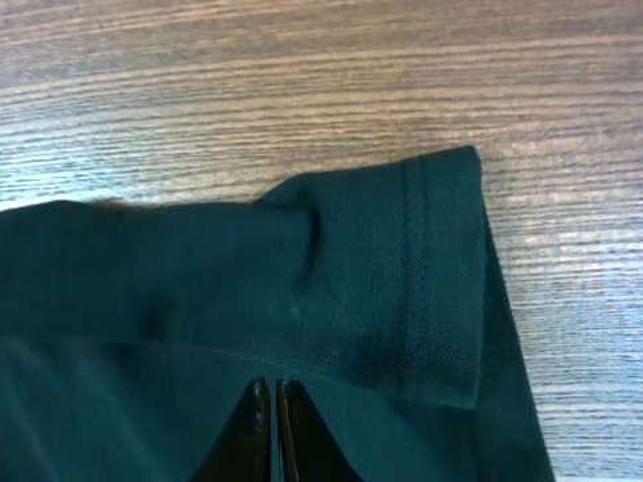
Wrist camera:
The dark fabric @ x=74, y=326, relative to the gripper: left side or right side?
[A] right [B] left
[B] left

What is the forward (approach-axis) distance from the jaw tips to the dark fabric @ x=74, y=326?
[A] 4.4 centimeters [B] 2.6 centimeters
[A] 4.4 centimeters

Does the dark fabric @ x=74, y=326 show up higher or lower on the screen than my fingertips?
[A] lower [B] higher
[B] higher

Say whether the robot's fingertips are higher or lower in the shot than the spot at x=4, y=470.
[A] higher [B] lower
[A] higher

